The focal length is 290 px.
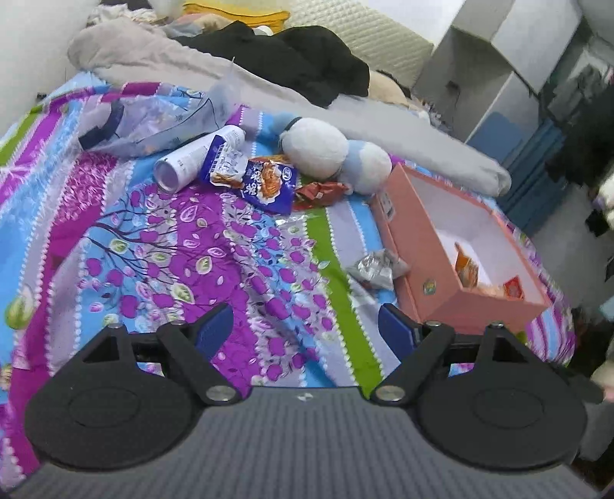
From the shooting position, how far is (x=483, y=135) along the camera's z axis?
1778 mm

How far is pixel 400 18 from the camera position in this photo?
1.57 m

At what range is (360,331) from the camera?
0.38 m

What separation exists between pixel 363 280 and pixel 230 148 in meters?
0.31

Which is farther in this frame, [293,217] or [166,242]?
[293,217]

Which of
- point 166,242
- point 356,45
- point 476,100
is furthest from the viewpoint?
point 476,100

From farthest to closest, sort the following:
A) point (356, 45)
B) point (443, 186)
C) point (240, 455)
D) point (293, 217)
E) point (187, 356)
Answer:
point (356, 45) > point (443, 186) > point (293, 217) > point (187, 356) > point (240, 455)

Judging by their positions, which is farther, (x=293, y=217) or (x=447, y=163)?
(x=447, y=163)

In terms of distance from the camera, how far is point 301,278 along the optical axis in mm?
401

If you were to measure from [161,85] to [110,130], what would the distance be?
243 millimetres

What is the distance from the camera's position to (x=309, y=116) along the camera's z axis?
2.211 feet

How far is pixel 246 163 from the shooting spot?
0.49 m

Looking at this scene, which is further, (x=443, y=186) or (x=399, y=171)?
(x=443, y=186)

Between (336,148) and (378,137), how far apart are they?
10.41 inches

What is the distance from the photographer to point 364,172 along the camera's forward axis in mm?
559

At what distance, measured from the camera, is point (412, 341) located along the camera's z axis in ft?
0.33

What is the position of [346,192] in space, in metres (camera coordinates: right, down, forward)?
(0.082, -0.104, 0.588)

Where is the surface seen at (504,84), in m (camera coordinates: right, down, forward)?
(1.480, -1.183, 1.533)

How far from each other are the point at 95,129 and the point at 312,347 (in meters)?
0.46

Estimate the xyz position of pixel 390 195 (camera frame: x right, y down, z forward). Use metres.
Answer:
(0.163, -0.091, 0.543)

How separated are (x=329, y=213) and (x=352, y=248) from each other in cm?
8.4

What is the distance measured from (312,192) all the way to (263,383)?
1.086ft

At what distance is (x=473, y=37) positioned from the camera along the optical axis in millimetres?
1431
